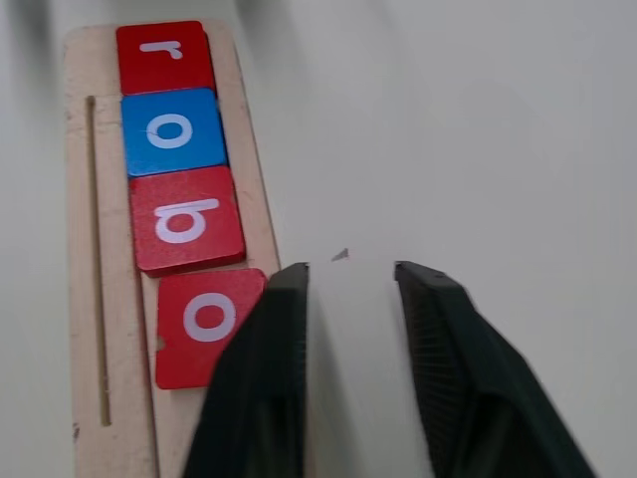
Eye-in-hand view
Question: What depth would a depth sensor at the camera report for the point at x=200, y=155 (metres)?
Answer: 0.114 m.

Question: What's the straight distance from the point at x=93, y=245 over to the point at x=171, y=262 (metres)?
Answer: 0.024 m.

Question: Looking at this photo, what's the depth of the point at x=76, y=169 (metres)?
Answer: 0.113 m.

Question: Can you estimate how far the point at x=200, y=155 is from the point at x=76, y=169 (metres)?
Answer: 0.036 m.

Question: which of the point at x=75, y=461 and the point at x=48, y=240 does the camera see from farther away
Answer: The point at x=48, y=240.

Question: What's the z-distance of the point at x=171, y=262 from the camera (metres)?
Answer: 0.103 m.

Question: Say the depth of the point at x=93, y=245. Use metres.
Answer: 0.107 m.

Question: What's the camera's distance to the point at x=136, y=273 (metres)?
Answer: 0.106 m.

